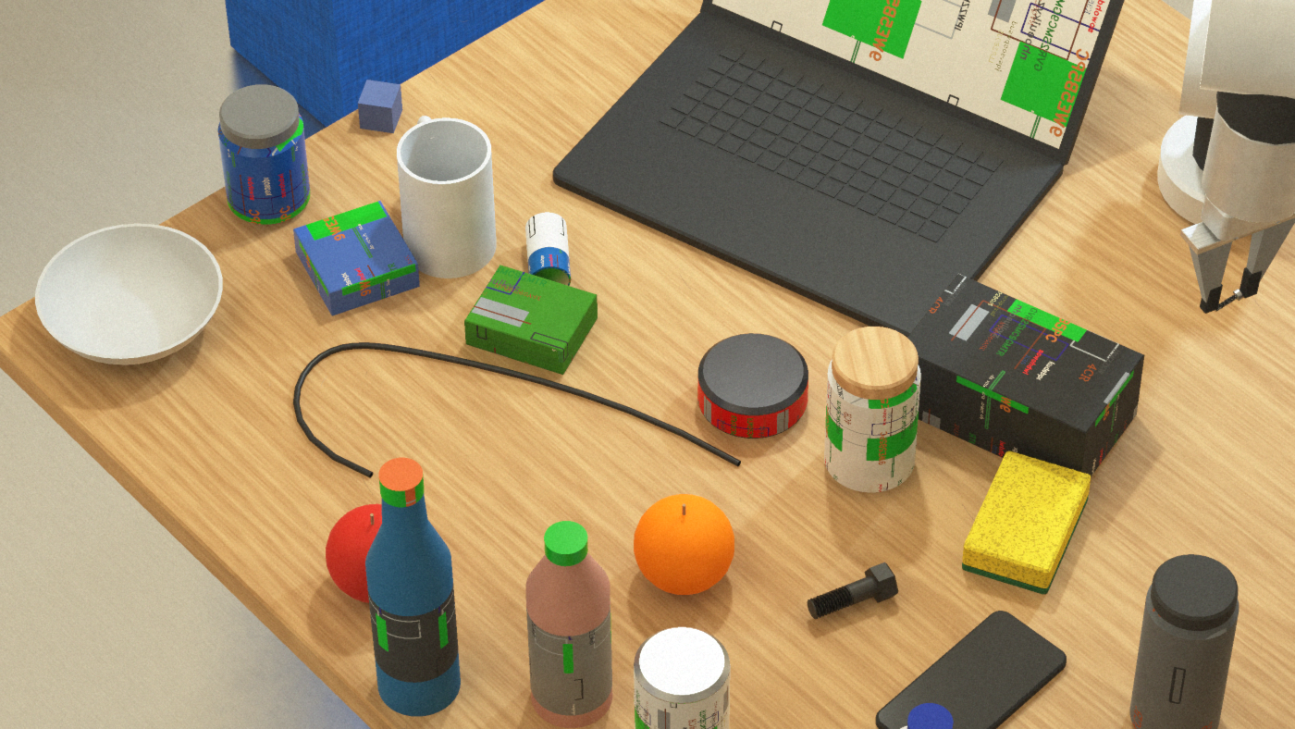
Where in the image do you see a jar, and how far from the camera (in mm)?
(1185, 645), 2518 mm

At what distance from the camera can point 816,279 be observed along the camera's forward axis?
2.912 m

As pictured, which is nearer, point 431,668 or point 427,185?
point 431,668

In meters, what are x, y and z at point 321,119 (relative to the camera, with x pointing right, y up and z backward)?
(-0.363, 0.272, -4.094)

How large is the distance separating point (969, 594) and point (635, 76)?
61.3 cm

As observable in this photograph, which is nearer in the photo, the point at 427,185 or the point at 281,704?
the point at 427,185

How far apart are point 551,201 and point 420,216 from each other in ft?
0.474

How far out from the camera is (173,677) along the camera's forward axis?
357.7 centimetres

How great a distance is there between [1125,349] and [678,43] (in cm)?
53.1

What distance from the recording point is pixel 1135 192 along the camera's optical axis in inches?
117.80

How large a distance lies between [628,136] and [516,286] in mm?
206

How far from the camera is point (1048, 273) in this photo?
9.617ft

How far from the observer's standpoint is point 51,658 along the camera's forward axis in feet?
11.793

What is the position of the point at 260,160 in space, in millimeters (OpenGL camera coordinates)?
(-307, 162, -2914)

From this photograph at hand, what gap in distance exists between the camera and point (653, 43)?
122.78 inches

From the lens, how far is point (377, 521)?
267.4 cm

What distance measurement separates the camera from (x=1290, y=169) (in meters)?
2.374

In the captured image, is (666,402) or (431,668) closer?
(431,668)

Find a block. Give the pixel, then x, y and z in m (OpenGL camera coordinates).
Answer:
(380, 106), at (-0.220, 0.212, -3.027)
